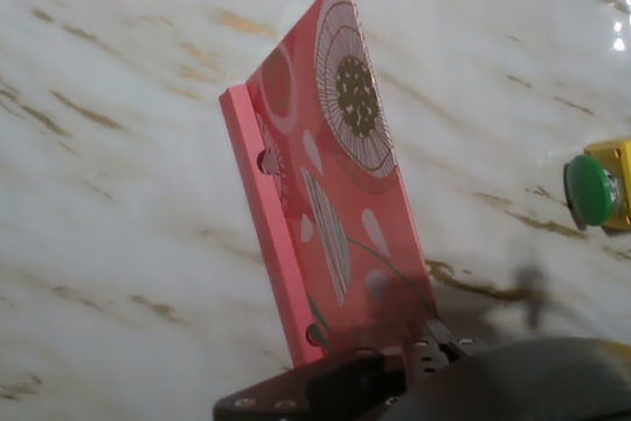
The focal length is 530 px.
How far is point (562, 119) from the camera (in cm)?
47.1
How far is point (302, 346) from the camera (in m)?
0.455
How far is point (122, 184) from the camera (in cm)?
47.1
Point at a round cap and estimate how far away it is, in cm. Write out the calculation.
Location: (587, 181)
Opposite edges: (576, 158), (602, 223)
Size in pixels = √((602 - 576)² + (223 - 158)²) = 70 px
True size ≈ 5.8 cm
Distance = focal length × true size / size in pixels = 530 × 5.8 / 70 = 43.9 cm
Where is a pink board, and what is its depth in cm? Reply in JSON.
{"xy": [327, 159], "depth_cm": 34.3}
